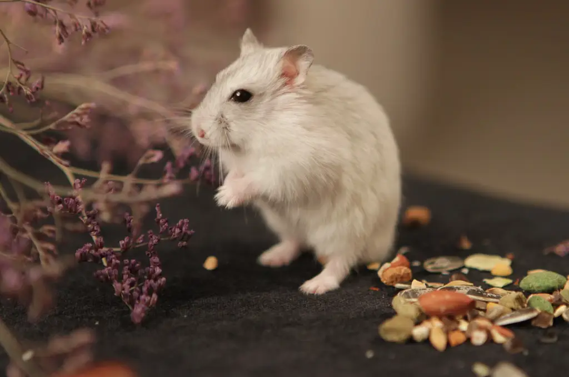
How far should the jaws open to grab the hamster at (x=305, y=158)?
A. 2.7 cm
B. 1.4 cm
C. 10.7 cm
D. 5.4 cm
D. 5.4 cm
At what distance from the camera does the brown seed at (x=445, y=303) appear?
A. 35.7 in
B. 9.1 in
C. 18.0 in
B. 9.1 in
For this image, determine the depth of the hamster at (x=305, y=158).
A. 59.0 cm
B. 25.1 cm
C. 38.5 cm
B. 25.1 cm
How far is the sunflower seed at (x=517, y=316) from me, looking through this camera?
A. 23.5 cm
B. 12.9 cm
A. 23.5 cm
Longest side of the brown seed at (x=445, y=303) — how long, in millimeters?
14 mm
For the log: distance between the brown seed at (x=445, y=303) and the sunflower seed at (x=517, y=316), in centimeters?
1.9 cm
